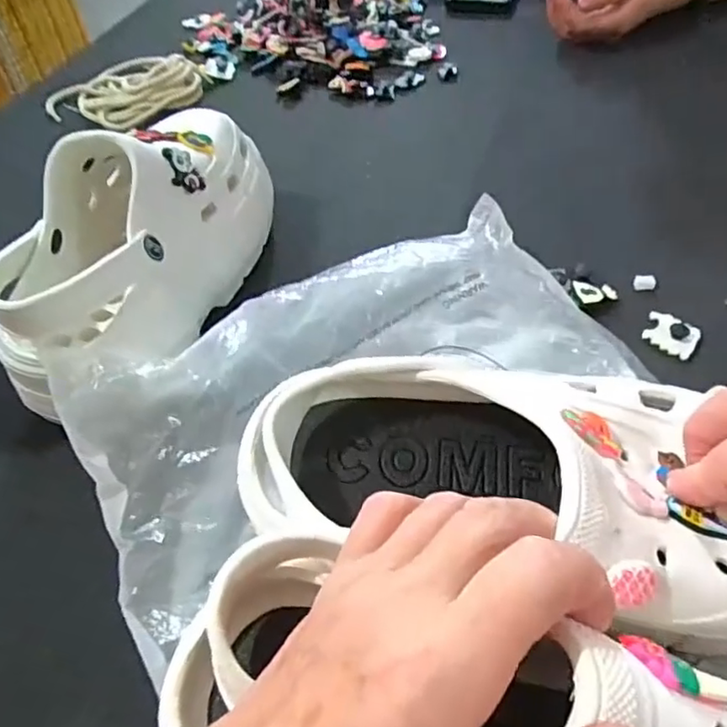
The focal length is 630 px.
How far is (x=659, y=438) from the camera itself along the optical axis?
0.27 meters

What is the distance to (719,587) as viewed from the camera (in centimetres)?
22.0

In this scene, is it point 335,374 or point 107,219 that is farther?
point 107,219

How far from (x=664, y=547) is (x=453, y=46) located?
60.1 centimetres

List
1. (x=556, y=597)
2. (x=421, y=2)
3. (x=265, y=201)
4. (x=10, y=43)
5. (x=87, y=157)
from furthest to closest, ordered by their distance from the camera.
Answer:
(x=10, y=43)
(x=421, y=2)
(x=265, y=201)
(x=87, y=157)
(x=556, y=597)

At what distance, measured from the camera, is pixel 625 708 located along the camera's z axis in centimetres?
15.2

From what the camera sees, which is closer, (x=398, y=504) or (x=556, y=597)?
(x=556, y=597)

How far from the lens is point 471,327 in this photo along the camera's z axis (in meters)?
0.39

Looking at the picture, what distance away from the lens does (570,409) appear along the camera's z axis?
0.866 ft

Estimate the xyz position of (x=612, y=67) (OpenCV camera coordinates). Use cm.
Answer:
(24.3, -28.9, 61.5)

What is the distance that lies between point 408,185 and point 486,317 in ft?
0.65

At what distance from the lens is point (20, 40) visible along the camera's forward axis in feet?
6.09

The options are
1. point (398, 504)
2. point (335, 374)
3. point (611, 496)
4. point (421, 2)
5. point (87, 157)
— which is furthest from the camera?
point (421, 2)

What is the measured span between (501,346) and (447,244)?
0.243 feet

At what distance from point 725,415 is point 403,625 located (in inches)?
5.85

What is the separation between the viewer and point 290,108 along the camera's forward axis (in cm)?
60.9

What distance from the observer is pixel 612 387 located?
0.29 meters

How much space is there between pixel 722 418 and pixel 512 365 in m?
0.13

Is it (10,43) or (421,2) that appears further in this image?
(10,43)

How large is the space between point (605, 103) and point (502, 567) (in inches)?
21.49

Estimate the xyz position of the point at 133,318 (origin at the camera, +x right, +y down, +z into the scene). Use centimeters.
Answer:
(-12.7, -2.5, 34.8)

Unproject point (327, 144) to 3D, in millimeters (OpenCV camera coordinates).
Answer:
(-32, -197, 567)

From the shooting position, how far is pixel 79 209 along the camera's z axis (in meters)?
0.40
